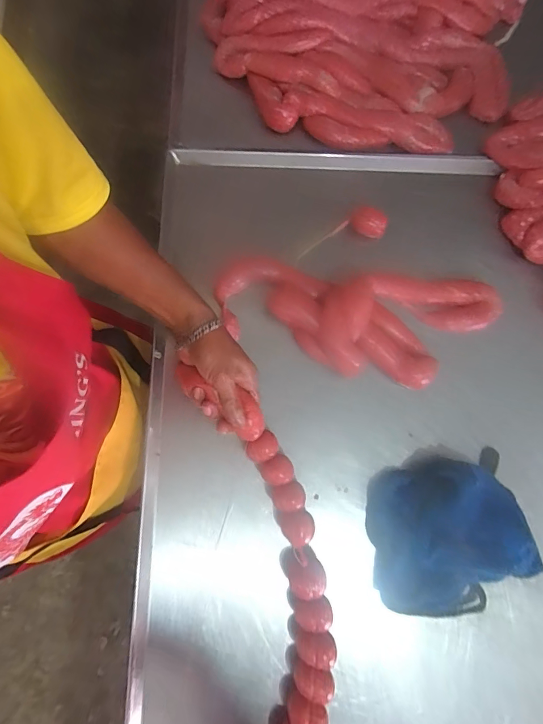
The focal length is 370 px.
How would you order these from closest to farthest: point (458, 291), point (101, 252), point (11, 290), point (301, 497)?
point (11, 290) → point (101, 252) → point (301, 497) → point (458, 291)

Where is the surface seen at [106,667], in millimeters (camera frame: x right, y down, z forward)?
(-465, 815, 1158)

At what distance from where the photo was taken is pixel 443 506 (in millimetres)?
462

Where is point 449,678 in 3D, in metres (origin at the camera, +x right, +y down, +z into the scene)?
(0.186, 0.328, 0.493)

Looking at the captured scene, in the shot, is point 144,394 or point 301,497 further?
point 144,394

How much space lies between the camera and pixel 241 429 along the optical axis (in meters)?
0.43

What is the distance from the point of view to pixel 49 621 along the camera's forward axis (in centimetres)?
115.8

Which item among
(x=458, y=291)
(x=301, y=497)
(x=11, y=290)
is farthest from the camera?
(x=458, y=291)

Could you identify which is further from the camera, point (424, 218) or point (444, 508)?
point (424, 218)

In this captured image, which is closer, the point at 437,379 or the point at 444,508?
the point at 444,508

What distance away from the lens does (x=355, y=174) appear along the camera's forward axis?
1.740 feet

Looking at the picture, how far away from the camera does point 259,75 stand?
1.637 feet

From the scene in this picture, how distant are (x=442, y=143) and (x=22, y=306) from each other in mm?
593

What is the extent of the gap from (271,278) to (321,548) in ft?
1.05

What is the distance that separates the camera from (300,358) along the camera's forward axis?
1.619ft

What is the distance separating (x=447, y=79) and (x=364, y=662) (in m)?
0.79

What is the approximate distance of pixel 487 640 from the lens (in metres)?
0.50

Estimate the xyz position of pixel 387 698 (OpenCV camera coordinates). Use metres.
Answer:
(0.119, 0.348, 0.488)

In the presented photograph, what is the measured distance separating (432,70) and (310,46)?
20.1 cm

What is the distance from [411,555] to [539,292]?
384 millimetres

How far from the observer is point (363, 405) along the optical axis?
50.1 cm

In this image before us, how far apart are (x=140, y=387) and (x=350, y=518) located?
0.31m

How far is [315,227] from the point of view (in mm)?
632
